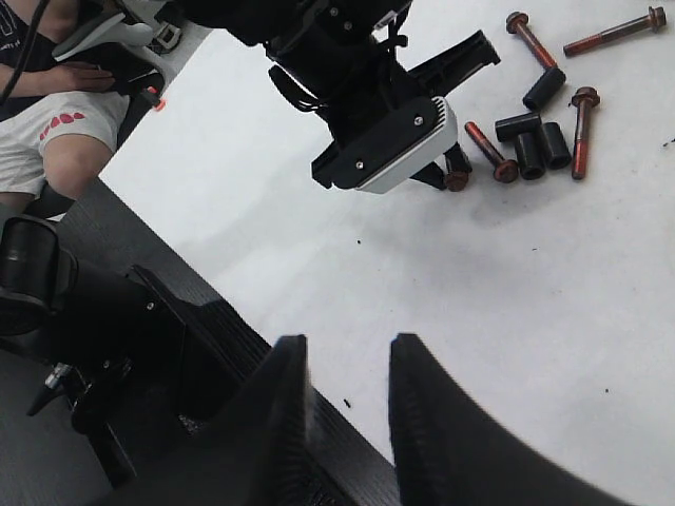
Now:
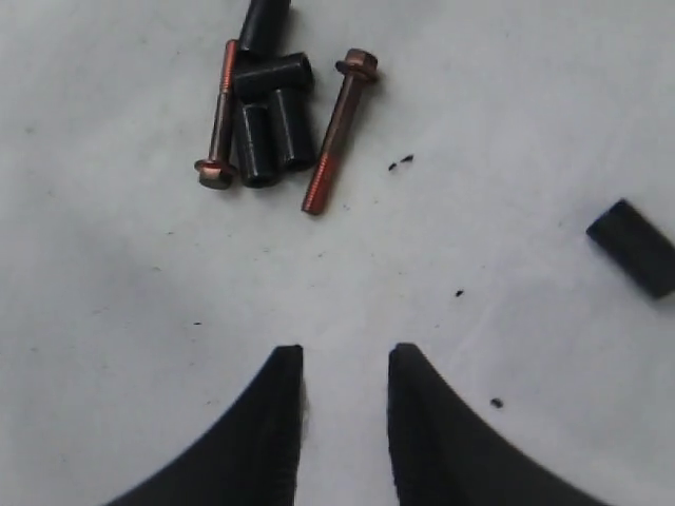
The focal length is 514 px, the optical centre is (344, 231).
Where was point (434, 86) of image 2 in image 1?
out of view
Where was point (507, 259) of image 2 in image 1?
out of view
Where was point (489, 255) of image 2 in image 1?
out of view
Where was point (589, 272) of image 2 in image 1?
out of view
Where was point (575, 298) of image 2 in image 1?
out of view
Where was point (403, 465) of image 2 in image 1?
on the gripper
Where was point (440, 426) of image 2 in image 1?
on the gripper
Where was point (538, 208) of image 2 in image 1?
out of view
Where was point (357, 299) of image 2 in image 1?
[652, 220]
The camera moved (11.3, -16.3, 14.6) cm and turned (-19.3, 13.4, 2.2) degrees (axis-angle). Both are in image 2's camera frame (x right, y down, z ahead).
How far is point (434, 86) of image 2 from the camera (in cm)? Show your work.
Match in image 1: out of view, so can't triangulate
Depth by eye ~ 21.4 cm
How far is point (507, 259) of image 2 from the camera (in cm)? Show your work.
Match in image 1: out of view, so can't triangulate
Depth by eye ~ 19.8 cm
